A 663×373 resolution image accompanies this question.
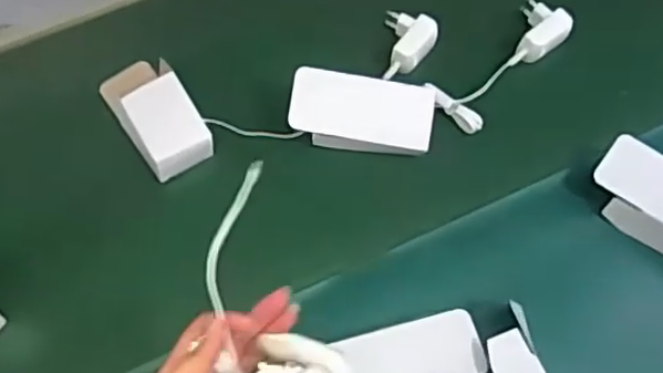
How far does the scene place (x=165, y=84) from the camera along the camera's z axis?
2.433 ft

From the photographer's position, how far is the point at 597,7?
1.01 m

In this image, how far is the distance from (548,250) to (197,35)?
17.75 inches

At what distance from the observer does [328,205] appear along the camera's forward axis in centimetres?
79.5

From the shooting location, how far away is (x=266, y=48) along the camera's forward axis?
822mm

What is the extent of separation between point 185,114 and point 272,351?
13.73 inches

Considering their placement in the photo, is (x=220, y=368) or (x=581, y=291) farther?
(x=581, y=291)

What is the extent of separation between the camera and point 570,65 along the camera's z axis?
1.02m

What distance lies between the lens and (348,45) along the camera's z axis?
0.82m

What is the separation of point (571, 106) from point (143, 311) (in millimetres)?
642

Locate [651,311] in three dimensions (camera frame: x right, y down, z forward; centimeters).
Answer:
(32.7, 12.8, 74.8)

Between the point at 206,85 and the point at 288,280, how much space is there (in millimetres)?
242

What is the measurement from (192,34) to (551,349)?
52.1 cm

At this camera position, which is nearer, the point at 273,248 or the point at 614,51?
the point at 273,248

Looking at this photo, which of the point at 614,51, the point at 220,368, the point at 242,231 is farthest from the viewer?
the point at 614,51

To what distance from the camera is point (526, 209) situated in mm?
739

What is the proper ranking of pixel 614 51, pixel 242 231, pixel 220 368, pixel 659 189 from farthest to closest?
pixel 614 51 > pixel 242 231 > pixel 659 189 > pixel 220 368

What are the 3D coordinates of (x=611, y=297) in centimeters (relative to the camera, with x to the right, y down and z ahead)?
(28.7, 11.4, 74.8)

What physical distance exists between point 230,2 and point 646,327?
0.57 m

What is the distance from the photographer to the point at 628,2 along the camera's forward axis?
979 mm

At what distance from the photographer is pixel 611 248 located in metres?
0.75

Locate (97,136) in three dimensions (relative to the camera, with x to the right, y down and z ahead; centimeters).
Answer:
(-26.0, -5.5, 78.2)

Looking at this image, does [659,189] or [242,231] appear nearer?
[659,189]
